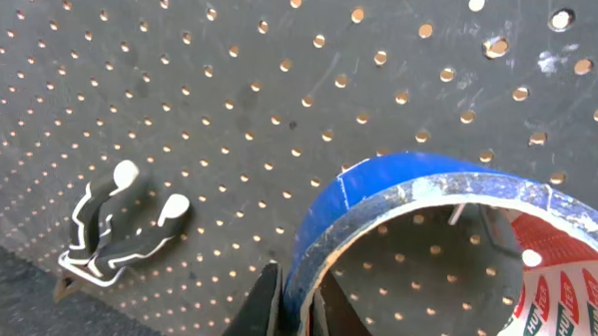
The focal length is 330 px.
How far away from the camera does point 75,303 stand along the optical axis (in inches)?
12.33

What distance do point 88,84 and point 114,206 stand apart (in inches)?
3.74

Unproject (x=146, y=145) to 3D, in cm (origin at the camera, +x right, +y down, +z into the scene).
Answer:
(-10.4, -1.6, 22.0)

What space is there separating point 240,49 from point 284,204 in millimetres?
91

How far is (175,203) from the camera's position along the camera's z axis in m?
0.222

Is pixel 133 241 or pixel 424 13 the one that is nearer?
pixel 424 13

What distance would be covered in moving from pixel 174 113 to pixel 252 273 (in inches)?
4.65

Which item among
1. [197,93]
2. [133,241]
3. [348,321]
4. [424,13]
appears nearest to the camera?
[348,321]

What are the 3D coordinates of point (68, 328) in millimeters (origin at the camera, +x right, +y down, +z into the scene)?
(-213, 148, 296)

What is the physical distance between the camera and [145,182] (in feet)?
0.765

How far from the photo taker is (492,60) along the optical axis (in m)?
0.133

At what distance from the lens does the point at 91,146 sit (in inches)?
9.53

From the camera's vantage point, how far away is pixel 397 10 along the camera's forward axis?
139mm

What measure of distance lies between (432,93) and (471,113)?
1.8 cm

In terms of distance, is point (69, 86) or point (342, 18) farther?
point (69, 86)

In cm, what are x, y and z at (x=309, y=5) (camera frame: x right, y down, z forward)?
(0.5, -7.5, 15.0)

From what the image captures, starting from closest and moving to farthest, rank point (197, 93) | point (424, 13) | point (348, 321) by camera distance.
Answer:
point (348, 321) < point (424, 13) < point (197, 93)

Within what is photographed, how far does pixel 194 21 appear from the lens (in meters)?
0.173

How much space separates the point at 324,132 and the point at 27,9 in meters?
0.215

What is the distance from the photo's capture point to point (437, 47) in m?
0.138

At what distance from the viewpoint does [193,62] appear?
18.2 cm

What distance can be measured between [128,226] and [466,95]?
249mm
